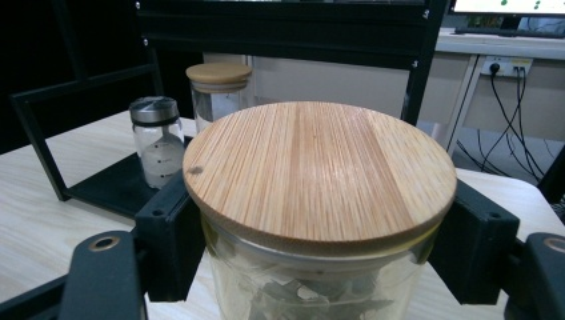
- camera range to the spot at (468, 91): 4.5 ft
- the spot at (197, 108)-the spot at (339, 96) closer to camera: The spot at (197, 108)
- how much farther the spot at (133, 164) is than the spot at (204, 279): 0.5 ft
